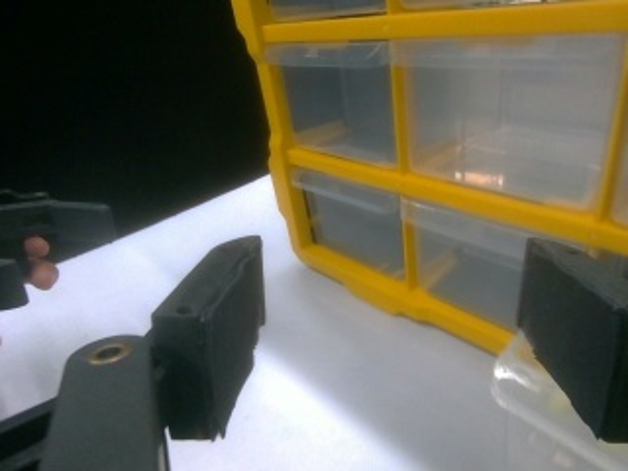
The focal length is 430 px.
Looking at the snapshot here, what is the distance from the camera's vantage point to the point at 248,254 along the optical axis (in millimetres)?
90

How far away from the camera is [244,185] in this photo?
2.095 feet

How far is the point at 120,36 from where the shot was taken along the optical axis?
1.605ft

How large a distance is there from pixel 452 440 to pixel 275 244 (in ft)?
0.912

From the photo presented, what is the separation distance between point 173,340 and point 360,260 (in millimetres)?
302

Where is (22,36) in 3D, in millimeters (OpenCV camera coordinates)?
(-284, -195, 443)

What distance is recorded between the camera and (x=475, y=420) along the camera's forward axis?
0.809 feet

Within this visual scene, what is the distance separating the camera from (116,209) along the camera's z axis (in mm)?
541

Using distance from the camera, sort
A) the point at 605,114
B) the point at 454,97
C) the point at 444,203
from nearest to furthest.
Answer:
the point at 605,114
the point at 454,97
the point at 444,203

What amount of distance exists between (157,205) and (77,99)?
149 millimetres

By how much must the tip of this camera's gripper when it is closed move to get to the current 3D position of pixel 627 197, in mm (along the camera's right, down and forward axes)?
(123, -24, 70)

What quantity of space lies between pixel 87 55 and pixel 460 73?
0.420 metres

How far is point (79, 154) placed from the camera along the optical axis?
0.501 metres

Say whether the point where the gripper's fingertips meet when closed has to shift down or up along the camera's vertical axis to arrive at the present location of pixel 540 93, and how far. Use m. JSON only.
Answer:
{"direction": "up", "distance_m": 0.075}

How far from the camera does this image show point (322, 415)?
0.889 feet

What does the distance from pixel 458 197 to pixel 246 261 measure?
0.190 m

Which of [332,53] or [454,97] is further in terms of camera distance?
[332,53]

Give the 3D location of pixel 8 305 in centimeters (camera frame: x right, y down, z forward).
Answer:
(-14.1, 3.3, 21.1)

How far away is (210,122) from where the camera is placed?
22.86 inches

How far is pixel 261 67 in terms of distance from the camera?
1.092 ft

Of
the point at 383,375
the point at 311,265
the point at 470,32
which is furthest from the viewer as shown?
the point at 311,265

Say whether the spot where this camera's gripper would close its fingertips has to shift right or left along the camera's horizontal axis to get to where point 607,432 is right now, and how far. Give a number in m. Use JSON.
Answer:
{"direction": "right", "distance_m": 0.030}

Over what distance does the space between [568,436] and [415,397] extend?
146mm

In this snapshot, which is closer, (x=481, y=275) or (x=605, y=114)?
(x=605, y=114)

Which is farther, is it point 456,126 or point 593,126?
point 456,126

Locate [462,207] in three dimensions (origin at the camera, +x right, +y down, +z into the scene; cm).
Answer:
(8.8, -1.7, 24.6)

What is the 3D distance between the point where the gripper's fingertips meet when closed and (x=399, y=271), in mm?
226
